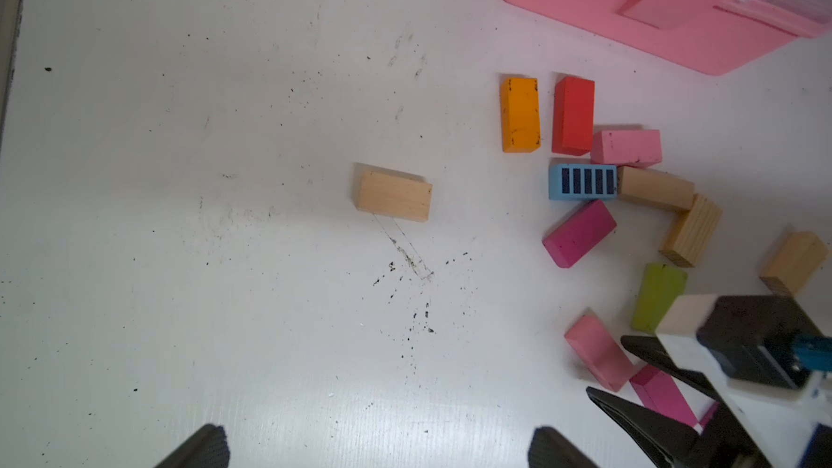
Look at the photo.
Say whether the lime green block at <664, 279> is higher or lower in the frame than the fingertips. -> higher
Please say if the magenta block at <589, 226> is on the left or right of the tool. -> right
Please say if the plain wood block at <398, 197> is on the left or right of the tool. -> right
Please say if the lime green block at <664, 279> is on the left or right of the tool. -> right
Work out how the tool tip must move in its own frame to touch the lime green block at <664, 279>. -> 258 millimeters right, 52 millimeters down and 185 millimeters forward
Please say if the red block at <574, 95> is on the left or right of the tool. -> right
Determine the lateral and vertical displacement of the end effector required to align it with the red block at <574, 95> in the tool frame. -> 171 millimeters right and 87 millimeters up
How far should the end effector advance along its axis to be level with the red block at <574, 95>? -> 247 millimeters
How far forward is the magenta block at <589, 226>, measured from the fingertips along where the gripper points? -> 196 millimeters
